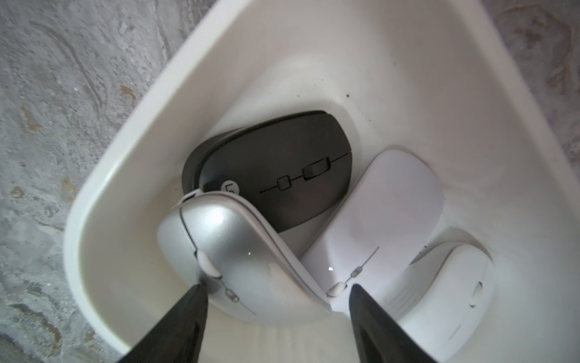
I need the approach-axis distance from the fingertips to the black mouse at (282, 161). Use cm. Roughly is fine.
Approximately 4 cm.

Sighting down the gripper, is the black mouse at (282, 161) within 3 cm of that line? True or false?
False.

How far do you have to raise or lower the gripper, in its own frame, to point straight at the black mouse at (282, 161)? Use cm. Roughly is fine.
Up: 5 cm.

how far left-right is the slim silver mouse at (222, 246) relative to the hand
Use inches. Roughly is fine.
Left: 1 in.

